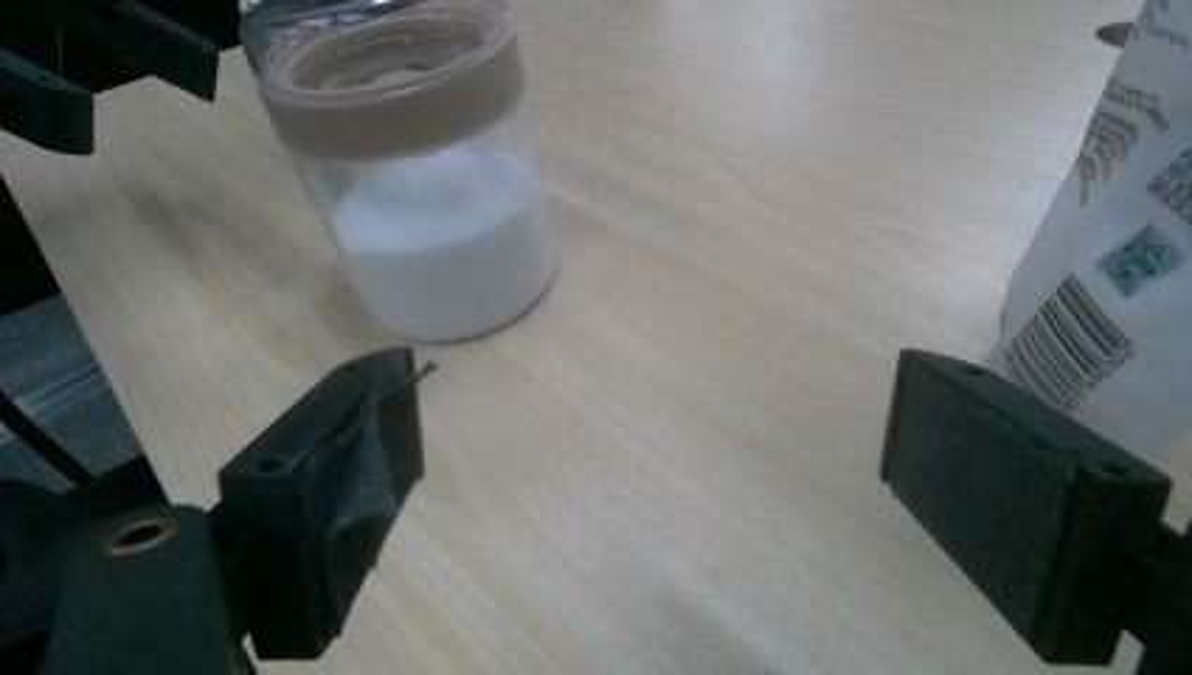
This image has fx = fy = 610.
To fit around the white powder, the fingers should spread 7 cm.
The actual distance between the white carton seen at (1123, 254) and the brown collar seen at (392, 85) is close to 18 cm.
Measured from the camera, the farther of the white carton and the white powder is the white powder.
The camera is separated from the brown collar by 16 cm.
